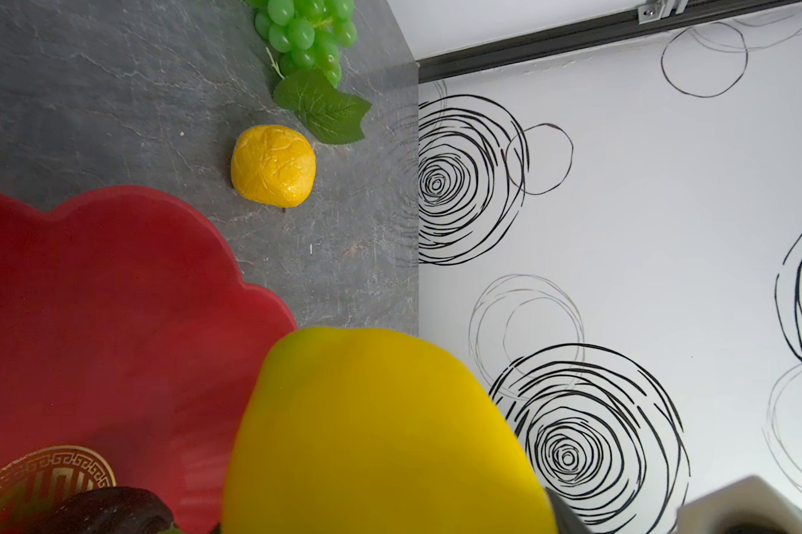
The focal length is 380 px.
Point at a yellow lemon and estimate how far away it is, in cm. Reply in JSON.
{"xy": [389, 517], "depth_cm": 6.4}
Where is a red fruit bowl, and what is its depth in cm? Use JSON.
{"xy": [74, 325], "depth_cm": 16.0}
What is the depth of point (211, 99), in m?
0.249
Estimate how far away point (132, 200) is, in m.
0.146
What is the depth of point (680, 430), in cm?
58.3
